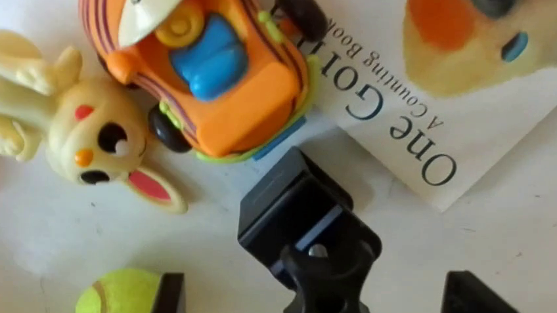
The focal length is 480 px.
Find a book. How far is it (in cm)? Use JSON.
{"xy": [455, 61], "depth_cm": 24.1}
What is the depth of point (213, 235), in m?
0.29
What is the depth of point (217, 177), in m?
0.28
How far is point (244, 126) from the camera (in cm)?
19.4
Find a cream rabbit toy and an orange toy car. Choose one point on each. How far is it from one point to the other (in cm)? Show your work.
Cream rabbit toy: at (23, 96), depth ≈ 22.4 cm
Orange toy car: at (189, 43), depth ≈ 20.7 cm
Offset in the image plane ≈ 8.1 cm
Depth offset = 22.4 - 20.7 = 1.7 cm
Total distance = √(offset in the image plane² + depth offset²) = √(8.1² + 1.7²) = 8.3 cm
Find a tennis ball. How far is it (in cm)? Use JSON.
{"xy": [113, 309], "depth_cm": 25.3}
